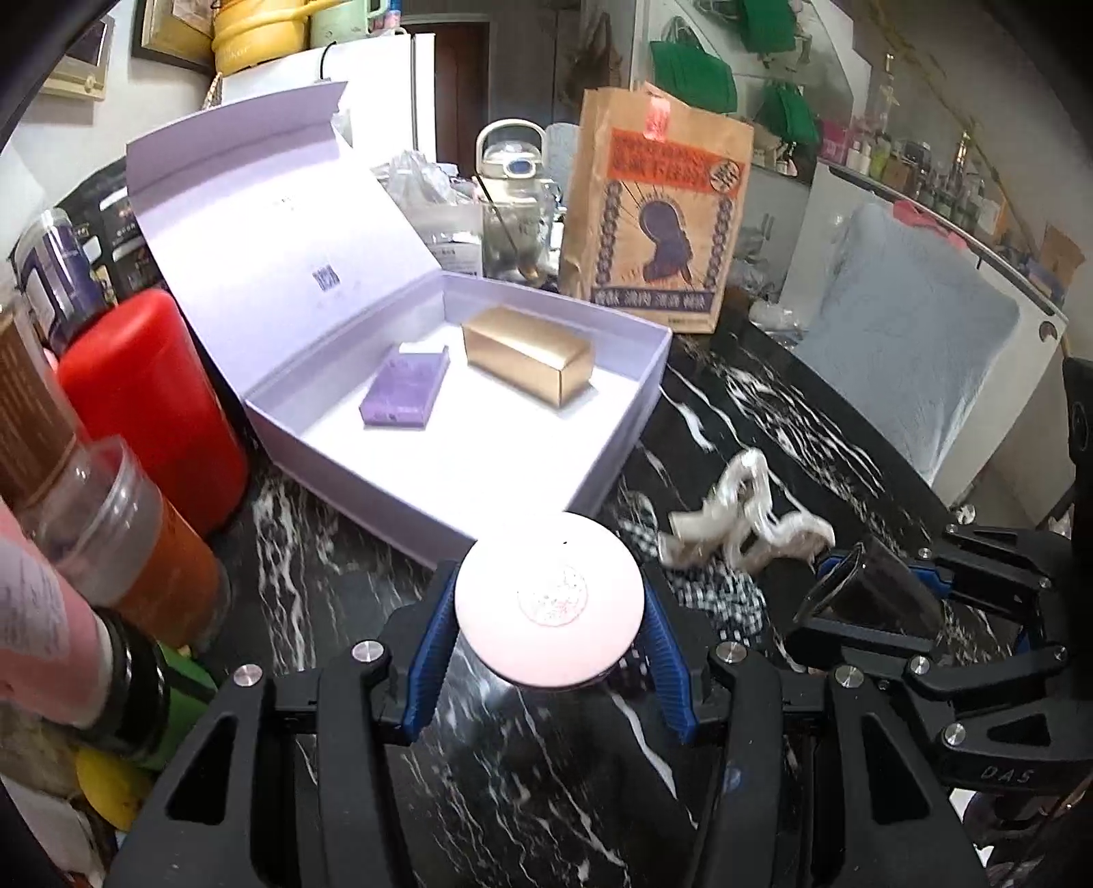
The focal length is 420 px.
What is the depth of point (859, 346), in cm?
67.0
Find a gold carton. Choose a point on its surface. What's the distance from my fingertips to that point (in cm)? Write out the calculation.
Where the fingertips would meet: at (544, 571), depth ≈ 13.1 cm
Gold carton: at (537, 356), depth ≈ 29.0 cm
Forward = object depth - fingertip depth = 29.0 - 13.1 = 15.9 cm
Right of the fingertips ≈ -0.5 cm
Down from the fingertips ≈ -11.0 cm
Distance = sqrt(forward^2 + right^2 + down^2) = sqrt(15.9^2 + (-0.5)^2 + (-11.0)^2) = 19.3 cm
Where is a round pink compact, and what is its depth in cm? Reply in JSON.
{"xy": [552, 590], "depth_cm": 10.4}
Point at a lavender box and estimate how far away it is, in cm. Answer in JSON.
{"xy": [294, 266], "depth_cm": 25.5}
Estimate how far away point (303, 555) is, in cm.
21.9
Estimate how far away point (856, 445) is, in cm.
31.0
